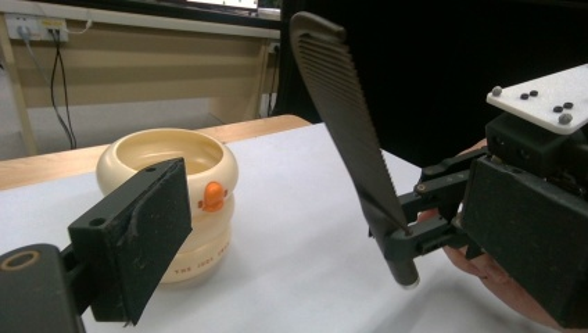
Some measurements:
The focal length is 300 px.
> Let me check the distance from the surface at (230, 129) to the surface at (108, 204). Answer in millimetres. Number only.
508
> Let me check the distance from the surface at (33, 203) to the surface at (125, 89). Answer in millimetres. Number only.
1286
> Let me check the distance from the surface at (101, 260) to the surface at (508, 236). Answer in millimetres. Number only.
99
